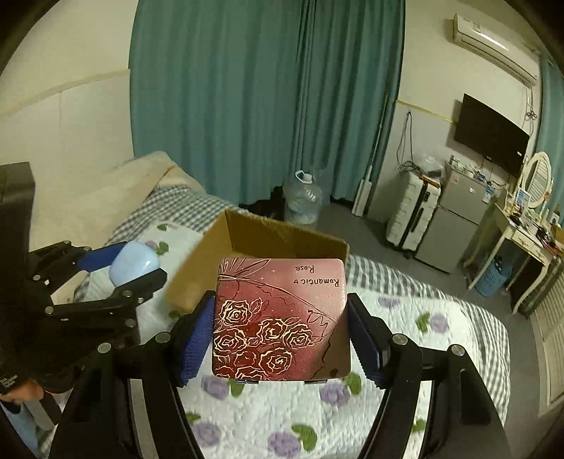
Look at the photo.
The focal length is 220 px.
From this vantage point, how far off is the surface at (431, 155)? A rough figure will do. 56in
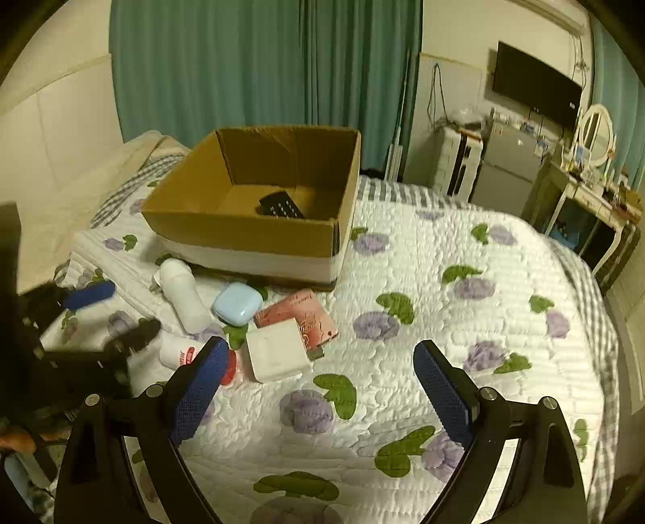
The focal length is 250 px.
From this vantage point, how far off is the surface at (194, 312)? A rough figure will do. 9in
